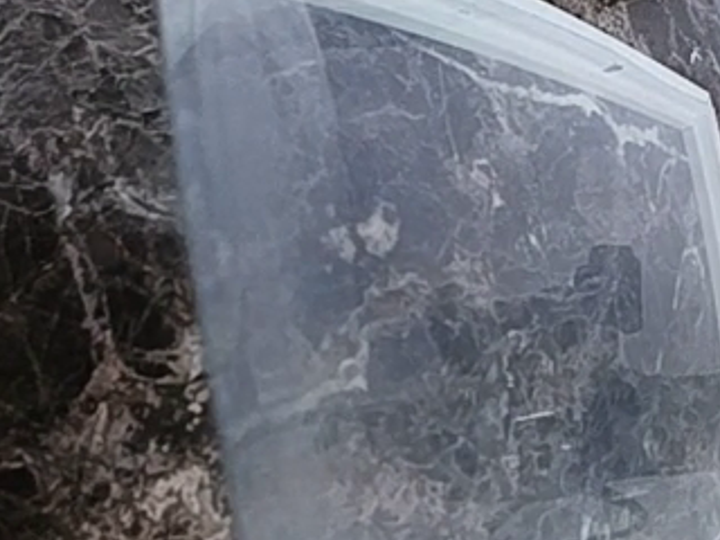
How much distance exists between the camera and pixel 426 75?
0.219 metres

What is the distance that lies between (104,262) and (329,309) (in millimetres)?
53

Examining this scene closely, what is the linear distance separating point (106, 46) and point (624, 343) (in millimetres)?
213

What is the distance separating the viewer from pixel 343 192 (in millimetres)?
180

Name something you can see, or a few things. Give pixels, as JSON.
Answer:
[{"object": "clear sheet", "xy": [473, 374]}]

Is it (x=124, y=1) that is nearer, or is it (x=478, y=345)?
(x=124, y=1)

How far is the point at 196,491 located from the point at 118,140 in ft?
0.224

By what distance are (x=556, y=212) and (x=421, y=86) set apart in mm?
71

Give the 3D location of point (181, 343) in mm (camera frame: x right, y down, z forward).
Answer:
(-34, 14, 143)

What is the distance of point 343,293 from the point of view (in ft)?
0.568

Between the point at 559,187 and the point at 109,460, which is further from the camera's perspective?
the point at 559,187

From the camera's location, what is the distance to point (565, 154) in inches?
10.65

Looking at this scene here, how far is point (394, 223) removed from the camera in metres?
0.193

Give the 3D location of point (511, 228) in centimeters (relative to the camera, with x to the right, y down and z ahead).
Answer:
(4.6, -1.3, 23.4)

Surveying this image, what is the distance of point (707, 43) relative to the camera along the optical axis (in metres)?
0.471

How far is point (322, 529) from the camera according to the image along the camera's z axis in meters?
0.154

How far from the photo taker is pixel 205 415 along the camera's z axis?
14.3cm

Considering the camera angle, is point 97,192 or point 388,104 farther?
point 388,104
